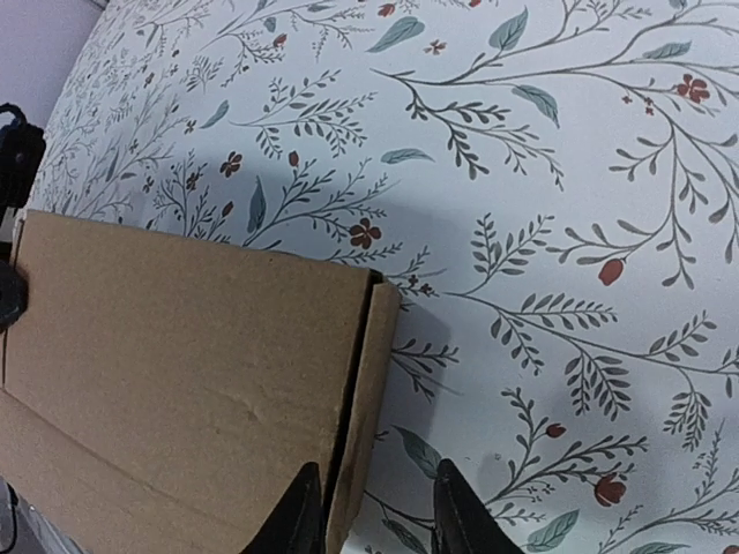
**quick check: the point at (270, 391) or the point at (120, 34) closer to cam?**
I'd say the point at (270, 391).

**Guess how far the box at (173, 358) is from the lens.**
12.3 cm from the camera.

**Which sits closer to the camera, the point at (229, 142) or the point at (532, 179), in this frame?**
Closer: the point at (532, 179)

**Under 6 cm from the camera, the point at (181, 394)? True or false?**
False

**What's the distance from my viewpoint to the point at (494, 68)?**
It's 15.8 cm away.

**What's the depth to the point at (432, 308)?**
That's 15.1 cm.

